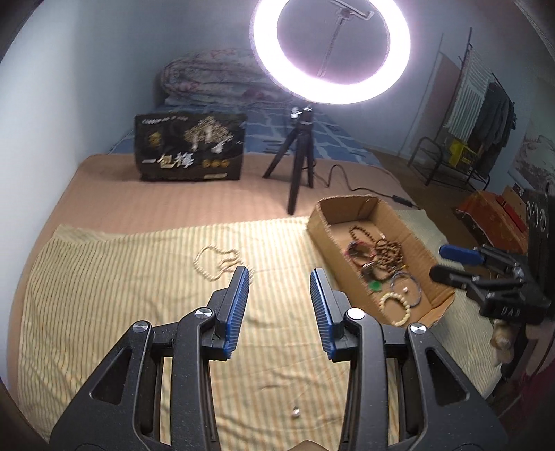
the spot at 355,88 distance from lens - 29.5cm
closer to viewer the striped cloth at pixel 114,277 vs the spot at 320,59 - the striped cloth at pixel 114,277
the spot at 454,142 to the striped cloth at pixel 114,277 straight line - 254.5cm
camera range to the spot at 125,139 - 57.0cm
